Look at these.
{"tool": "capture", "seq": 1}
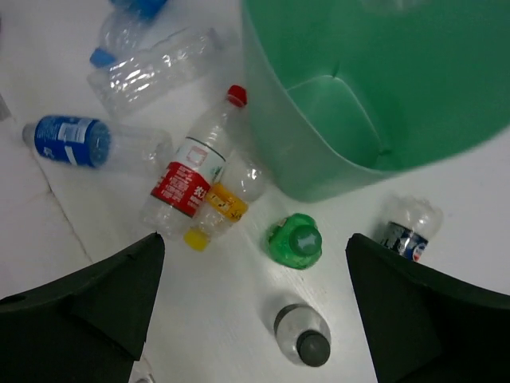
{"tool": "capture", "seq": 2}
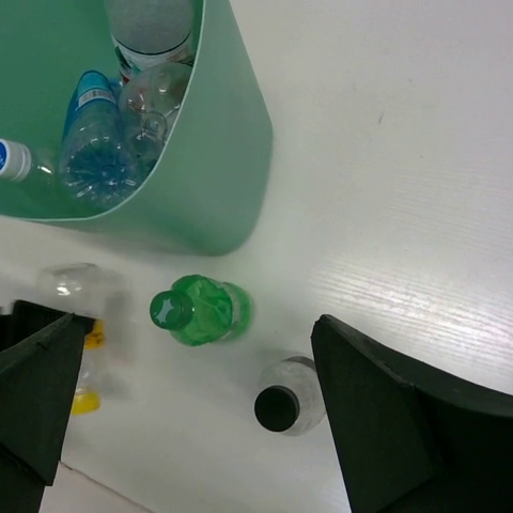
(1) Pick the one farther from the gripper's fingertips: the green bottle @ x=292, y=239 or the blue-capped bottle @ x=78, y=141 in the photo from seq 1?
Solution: the blue-capped bottle
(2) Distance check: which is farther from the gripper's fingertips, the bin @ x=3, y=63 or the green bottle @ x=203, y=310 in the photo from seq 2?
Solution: the bin
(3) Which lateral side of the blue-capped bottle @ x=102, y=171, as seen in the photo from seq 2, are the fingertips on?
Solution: right
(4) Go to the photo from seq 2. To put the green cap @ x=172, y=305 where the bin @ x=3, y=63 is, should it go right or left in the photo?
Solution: left
